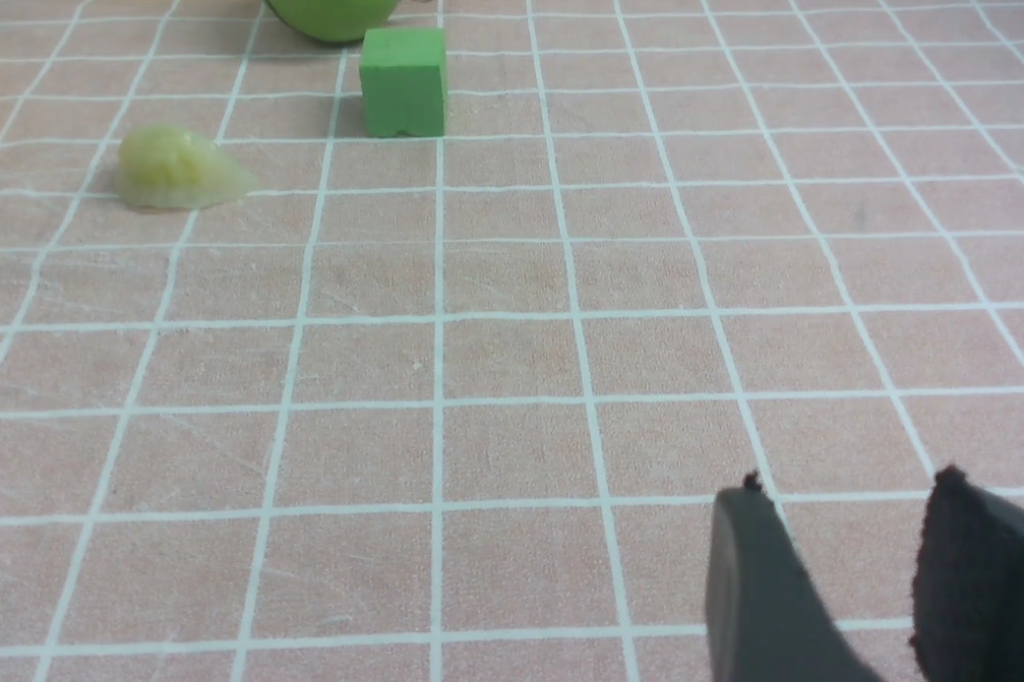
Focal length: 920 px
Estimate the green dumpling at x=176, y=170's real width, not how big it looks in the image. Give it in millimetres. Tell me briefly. It measures about 32 mm.
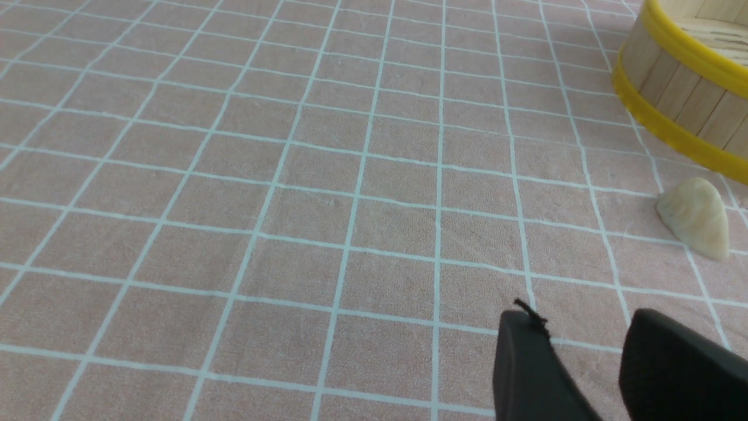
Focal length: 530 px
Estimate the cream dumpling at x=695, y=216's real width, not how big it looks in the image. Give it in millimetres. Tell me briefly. It measures about 33 mm.
